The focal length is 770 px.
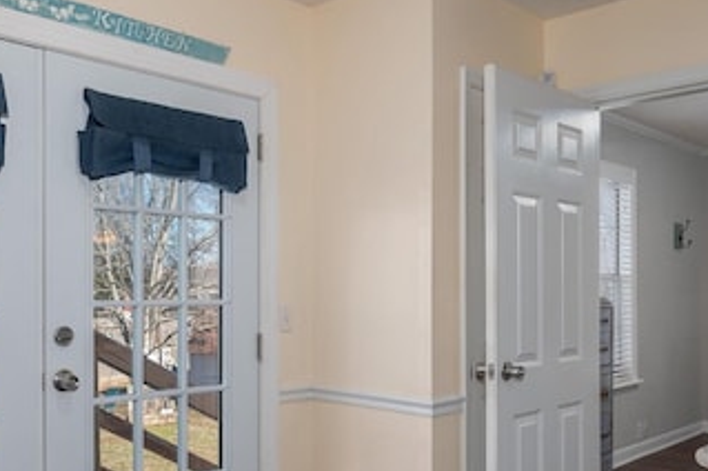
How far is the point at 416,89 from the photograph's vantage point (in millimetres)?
2906

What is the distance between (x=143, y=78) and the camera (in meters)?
2.70

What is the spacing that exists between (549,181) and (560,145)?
182 mm

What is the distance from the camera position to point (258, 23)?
10.2 ft

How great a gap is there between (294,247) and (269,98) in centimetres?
60

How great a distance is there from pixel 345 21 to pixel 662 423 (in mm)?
4399

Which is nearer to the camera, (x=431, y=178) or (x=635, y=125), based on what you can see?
(x=431, y=178)

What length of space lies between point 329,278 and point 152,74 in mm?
1050

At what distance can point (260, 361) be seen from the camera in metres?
2.99

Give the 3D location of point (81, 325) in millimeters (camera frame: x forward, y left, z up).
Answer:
(2448, 887, -294)

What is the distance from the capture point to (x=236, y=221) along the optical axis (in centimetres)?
295

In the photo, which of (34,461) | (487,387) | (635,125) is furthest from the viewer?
(635,125)

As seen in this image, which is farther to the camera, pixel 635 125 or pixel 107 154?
pixel 635 125

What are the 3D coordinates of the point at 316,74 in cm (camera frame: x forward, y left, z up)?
(331, 16, 66)

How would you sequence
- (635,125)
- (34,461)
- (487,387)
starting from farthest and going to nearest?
(635,125)
(487,387)
(34,461)

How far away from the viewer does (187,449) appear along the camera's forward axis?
8.96 feet

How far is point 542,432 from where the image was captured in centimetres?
294

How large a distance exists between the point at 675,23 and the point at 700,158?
13.0 ft

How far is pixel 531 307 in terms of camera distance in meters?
2.92

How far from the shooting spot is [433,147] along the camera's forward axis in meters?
2.86

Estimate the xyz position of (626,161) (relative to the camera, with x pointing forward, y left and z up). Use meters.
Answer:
(5.72, -1.96, 0.52)

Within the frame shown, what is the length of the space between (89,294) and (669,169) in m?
5.12
